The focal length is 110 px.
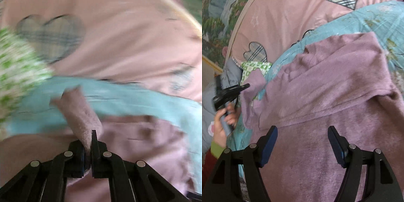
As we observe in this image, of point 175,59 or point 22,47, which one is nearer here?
point 22,47

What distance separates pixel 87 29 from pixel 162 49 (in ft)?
0.836

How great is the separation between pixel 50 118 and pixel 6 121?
0.119 m

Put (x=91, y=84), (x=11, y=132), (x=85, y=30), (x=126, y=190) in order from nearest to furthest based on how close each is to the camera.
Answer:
1. (x=126, y=190)
2. (x=11, y=132)
3. (x=85, y=30)
4. (x=91, y=84)

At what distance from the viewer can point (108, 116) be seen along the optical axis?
0.276 meters

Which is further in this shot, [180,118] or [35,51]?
[180,118]

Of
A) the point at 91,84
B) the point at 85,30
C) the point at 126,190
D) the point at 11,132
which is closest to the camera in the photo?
the point at 126,190

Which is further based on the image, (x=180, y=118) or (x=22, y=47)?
(x=180, y=118)

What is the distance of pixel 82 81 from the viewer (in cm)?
32.5

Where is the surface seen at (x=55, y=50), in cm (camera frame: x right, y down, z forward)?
(-12.5, -14.3, 26.0)

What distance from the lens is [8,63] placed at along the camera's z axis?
0.184 m

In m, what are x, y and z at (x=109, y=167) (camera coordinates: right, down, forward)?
(0.008, 0.049, 0.071)

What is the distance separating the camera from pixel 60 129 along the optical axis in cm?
22.4

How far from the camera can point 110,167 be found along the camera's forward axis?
0.068 meters

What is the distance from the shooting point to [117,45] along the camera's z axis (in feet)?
0.962

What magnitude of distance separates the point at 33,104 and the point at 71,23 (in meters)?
0.246

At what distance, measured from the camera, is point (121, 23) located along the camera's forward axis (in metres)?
0.267

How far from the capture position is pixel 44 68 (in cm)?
27.4

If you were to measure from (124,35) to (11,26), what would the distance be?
13.06 inches

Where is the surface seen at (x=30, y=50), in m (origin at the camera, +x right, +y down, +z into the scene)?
(-0.178, -0.133, 0.215)

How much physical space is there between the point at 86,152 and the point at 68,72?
0.913ft

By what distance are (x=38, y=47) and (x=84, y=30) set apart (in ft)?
0.426

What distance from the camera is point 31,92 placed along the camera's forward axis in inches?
9.87
